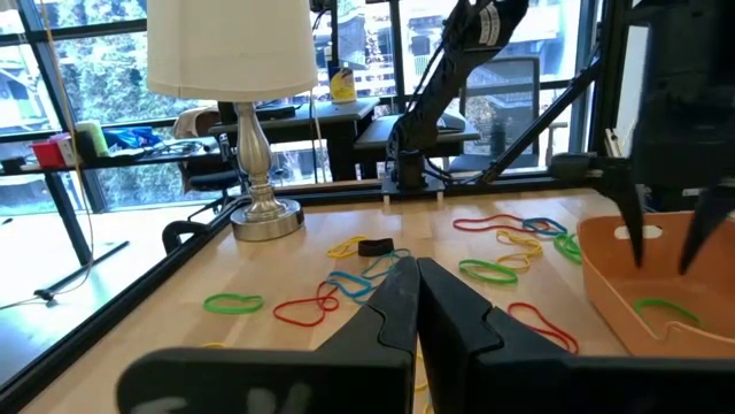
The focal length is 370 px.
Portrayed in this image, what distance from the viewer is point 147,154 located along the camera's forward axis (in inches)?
81.63

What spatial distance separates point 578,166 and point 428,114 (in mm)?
350

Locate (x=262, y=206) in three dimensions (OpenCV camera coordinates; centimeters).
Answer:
(-19.1, -0.8, 65.5)

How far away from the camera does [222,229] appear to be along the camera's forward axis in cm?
69.5

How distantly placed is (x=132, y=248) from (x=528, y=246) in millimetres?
3391

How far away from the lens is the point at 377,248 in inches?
20.93

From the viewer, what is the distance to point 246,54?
0.500 meters

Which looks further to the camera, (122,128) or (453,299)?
(122,128)

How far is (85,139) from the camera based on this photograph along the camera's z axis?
6.673 feet

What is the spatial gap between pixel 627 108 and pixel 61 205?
3.271 meters

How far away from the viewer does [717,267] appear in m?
0.366

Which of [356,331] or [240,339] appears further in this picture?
[240,339]

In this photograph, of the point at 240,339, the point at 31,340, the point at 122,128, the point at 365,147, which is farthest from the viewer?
the point at 122,128

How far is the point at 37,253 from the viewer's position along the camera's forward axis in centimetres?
307.4

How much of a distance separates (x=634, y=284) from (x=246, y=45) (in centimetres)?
55.5

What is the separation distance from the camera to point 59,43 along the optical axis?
3043 mm

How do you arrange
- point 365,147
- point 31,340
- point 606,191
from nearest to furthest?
1. point 606,191
2. point 365,147
3. point 31,340

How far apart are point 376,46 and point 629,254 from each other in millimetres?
2553

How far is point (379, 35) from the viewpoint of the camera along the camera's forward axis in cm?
261.0

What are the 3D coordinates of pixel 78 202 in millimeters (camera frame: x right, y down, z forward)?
(-2560, -68, 3223)

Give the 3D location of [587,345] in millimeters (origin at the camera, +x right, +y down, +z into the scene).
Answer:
(195, 121, 331)

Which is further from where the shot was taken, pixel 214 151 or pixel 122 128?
pixel 122 128

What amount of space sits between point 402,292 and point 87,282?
3.231 m
